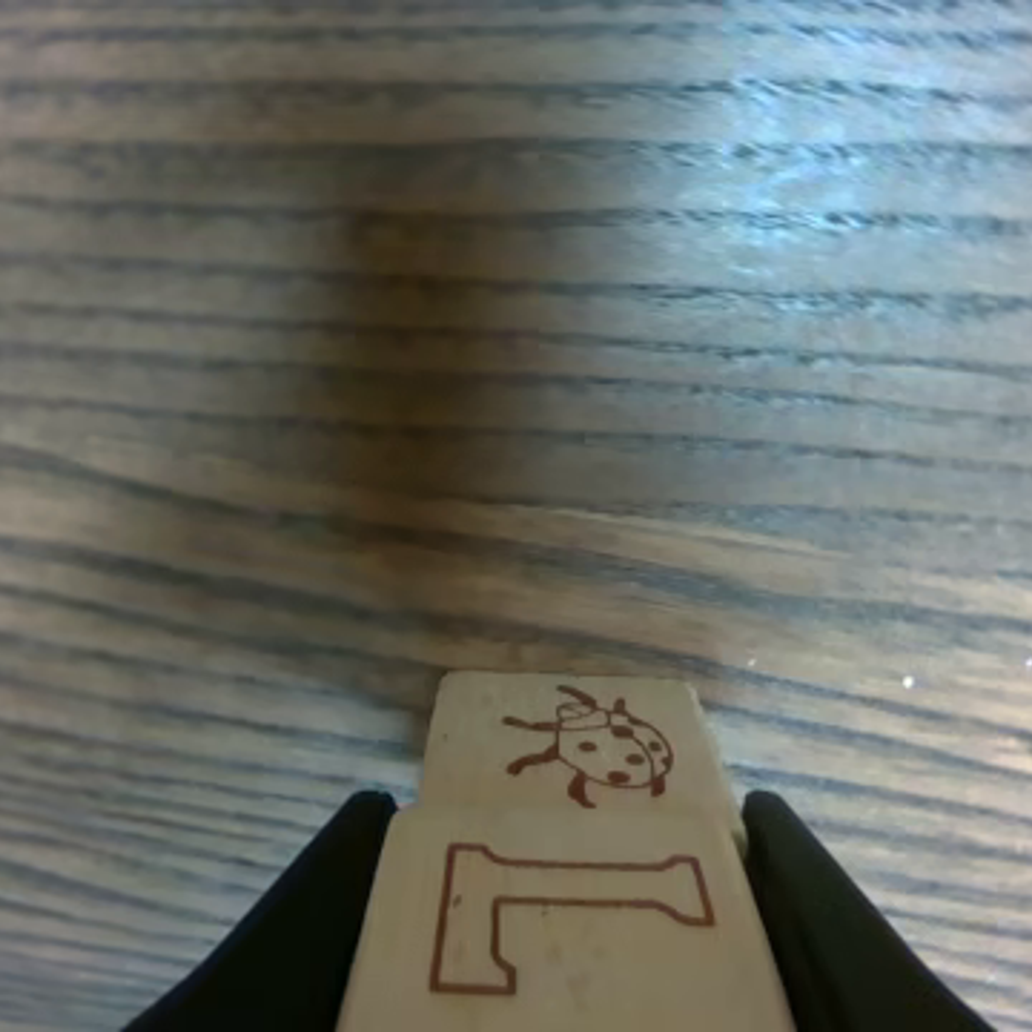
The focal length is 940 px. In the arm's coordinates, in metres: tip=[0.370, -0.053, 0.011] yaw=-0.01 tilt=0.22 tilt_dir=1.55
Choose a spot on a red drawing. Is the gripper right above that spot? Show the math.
Red drawing: at (612, 746)
Going straight down, the gripper lands at: (535, 761)
Error right in the image: about 0.008 m
Error up in the image: about 0.011 m
Image right, in the arm's axes = (cos(yaw), sin(yaw)) = (cos(-0.01), sin(-0.01)) = (1.000, -0.010)
Image up, in the arm's axes = (-sin(yaw), cos(yaw)) = (0.010, 1.000)
Move = error right * image right + error up * image up = 0.008 * (1.000, -0.010) + 0.011 * (0.010, 1.000) = (0.008, 0.011) m
New position = tip + move = (0.370, -0.053) + (0.008, 0.011) = (0.378, -0.042) m
Distance to move = sqrt(0.008^2 + 0.011^2) = 0.014 m
Lined up (within 0.02 m)? 0.014 < 0.02, so yes
